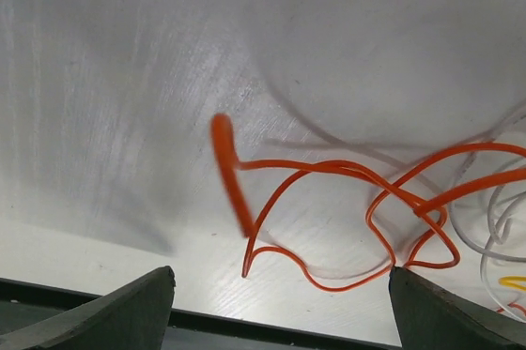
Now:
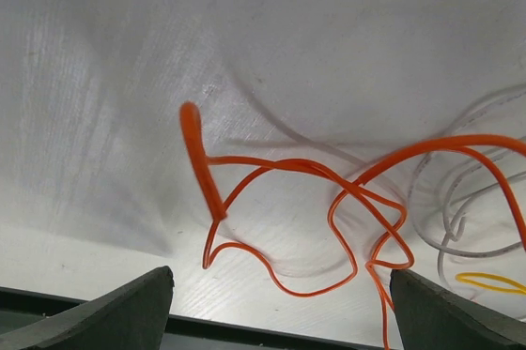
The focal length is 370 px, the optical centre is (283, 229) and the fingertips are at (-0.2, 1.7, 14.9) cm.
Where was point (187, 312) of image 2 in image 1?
[219, 312]
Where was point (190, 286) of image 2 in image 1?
[222, 287]
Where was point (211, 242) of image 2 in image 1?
[250, 252]
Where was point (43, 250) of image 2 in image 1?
[81, 251]
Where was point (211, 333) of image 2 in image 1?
[243, 332]
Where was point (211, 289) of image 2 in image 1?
[244, 290]
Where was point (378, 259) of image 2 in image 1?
[416, 260]
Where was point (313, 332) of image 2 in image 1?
[345, 333]
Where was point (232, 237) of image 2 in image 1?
[266, 241]
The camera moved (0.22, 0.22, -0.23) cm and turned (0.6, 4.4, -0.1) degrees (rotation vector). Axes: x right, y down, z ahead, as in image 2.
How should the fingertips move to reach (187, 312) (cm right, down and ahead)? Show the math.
Same point in image 1: (219, 312)
Lens distortion: small
With the camera's turn undone = (219, 312) rotated by (-0.6, -4.4, 0.1) degrees = (189, 317)
Disparity in y = 317 − 312 = 5 px, too small to triangulate
Depth ≈ 22.4 cm
Right of the camera = (x − centre x) × depth ÷ focal length = (187 − 283) × 22.4 ÷ 370 = -5.8 cm
Down from the camera = (y − centre y) × depth ÷ focal length = (312 − 229) × 22.4 ÷ 370 = 5.0 cm
From the fingertips = (right, down, depth) − fingertips = (-5.8, 5.0, 22.4) − (-0.2, 1.7, 14.9) = (-5.6, 3.3, 7.5) cm
Between the fingers? no
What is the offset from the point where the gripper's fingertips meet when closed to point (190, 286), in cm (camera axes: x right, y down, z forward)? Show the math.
Same point in image 1: (222, 287)
Lens distortion: small
With the camera's turn undone = (222, 287) rotated by (-0.6, -4.4, 0.1) degrees = (192, 292)
Disparity in y = 292 − 286 = 6 px, too small to triangulate
Depth ≈ 18.7 cm
Right of the camera = (x − centre x) × depth ÷ focal length = (190 − 283) × 18.7 ÷ 370 = -4.7 cm
Down from the camera = (y − centre y) × depth ÷ focal length = (286 − 229) × 18.7 ÷ 370 = 2.9 cm
From the fingertips = (right, down, depth) − fingertips = (-4.7, 2.9, 18.7) − (-0.2, 1.7, 14.9) = (-4.5, 1.2, 3.8) cm
Between the fingers? no
